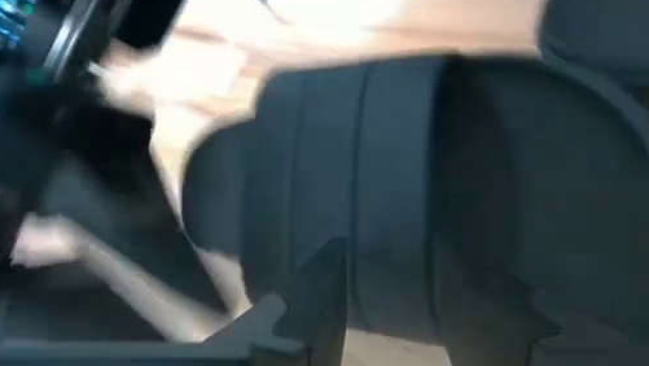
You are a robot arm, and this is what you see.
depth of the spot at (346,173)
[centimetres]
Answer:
It's 11 centimetres away.
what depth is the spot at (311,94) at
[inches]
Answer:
It's 5 inches away.
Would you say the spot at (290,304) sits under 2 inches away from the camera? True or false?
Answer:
False.
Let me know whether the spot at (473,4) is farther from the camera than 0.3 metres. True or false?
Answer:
False.
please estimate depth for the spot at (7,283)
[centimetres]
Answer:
13 centimetres.
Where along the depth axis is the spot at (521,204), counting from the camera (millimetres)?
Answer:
Roughly 118 millimetres from the viewpoint.
